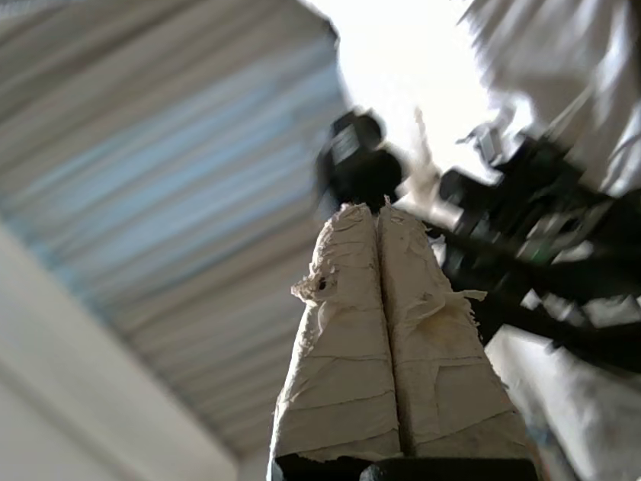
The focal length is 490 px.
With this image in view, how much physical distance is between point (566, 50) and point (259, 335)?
2654 mm

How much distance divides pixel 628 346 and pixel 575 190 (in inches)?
14.84

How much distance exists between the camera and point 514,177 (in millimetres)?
636

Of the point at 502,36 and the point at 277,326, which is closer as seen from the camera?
the point at 502,36

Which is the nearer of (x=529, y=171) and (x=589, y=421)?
(x=529, y=171)

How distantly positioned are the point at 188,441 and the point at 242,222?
176.6 cm

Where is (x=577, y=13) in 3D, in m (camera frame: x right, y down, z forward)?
(0.362, -0.319, 0.686)

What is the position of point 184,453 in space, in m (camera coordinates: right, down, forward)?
(-0.949, 1.501, 3.423)

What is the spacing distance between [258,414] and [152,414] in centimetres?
71.2

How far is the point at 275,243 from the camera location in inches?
109.83

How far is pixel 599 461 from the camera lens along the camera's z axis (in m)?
1.41

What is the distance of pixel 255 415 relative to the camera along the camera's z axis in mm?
3357

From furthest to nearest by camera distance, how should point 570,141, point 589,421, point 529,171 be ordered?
point 589,421 → point 570,141 → point 529,171

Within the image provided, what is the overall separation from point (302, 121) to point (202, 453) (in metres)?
2.47

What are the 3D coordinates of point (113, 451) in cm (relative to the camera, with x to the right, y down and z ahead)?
(-133.7, 137.2, 316.8)

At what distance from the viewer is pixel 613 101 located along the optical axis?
740 millimetres

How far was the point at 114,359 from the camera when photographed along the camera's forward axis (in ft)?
10.47

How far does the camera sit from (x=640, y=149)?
0.78 m

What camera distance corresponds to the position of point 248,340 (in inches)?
123.18

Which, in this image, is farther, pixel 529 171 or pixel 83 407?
pixel 83 407

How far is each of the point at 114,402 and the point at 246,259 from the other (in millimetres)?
1370

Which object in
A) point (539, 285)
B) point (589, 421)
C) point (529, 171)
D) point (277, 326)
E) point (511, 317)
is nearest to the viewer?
point (511, 317)

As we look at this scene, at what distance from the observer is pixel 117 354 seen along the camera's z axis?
3.20 m
